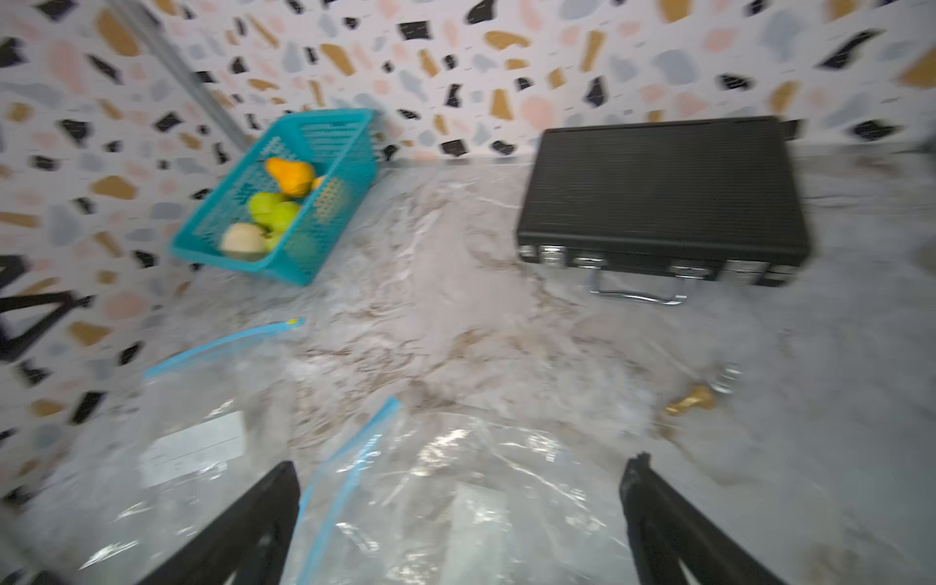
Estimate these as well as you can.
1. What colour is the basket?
Turquoise blue
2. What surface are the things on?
A grey and brown marbled surface
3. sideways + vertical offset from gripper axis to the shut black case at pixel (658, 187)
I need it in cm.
right 22.6, up 1.7
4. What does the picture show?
A blurry view of a marbled surface with a closed black case, a turquoise basket of yellow and green fruit-like items, two clear zip bags and a small gold and silver object, against a terrazzo-patterned backdrop.
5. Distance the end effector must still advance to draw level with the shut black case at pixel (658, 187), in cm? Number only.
33.0
